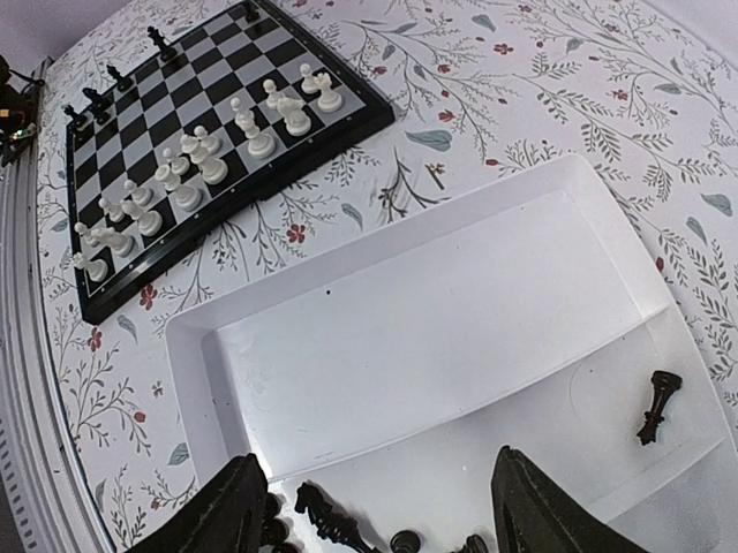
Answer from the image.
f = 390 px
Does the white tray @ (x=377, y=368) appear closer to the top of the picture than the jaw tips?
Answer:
yes
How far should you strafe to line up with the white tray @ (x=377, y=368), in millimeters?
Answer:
right 3
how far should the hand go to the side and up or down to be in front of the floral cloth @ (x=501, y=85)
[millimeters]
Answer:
right 102; up 104
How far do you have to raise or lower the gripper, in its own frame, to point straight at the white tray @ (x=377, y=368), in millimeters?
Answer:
down 50
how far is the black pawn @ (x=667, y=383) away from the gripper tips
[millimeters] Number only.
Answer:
173
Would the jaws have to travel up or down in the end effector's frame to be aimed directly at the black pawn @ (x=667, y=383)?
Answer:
down
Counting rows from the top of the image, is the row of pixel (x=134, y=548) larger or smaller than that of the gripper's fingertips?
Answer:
larger
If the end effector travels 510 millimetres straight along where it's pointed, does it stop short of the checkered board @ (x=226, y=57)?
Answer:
no
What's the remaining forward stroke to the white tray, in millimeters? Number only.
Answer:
107
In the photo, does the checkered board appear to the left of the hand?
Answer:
yes
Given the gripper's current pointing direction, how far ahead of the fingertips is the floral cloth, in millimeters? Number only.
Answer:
246
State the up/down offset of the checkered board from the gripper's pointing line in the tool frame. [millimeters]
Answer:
up 139
